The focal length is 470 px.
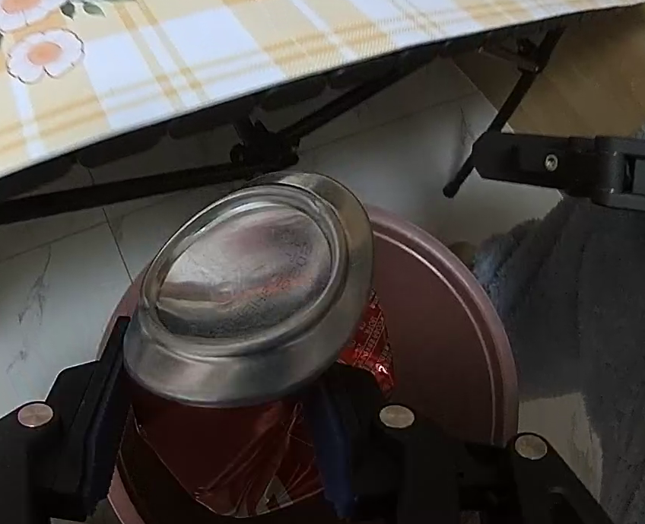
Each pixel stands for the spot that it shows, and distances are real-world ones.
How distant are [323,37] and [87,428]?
141 mm

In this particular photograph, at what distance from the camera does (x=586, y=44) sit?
65.9cm

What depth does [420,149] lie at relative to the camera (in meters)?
0.807

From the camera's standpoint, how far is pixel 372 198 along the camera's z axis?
73.5cm

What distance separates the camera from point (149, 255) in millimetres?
611

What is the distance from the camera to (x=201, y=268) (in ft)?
0.322

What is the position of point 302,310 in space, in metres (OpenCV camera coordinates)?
(-0.004, 0.009, 0.090)

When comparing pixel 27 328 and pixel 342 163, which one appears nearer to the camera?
pixel 27 328

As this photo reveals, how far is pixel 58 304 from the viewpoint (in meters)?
0.548

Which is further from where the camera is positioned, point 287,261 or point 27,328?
point 27,328

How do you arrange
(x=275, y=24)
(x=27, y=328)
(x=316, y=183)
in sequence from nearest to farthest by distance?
(x=316, y=183) < (x=275, y=24) < (x=27, y=328)

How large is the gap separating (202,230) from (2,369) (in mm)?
559

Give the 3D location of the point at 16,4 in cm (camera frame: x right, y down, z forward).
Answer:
(-11.0, -9.5, 12.6)

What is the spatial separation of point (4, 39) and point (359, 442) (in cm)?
16.0

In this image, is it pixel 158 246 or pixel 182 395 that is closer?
pixel 182 395

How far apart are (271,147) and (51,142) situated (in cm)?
24.6

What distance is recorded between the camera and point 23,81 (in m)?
0.114

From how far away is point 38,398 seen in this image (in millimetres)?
492

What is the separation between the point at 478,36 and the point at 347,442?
0.582 feet

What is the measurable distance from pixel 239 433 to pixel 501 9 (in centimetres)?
21.6

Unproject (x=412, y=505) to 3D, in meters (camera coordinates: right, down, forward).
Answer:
(0.015, 0.036, 0.063)

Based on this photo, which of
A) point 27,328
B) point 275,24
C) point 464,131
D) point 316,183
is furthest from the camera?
point 464,131

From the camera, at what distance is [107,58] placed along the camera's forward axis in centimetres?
12.5
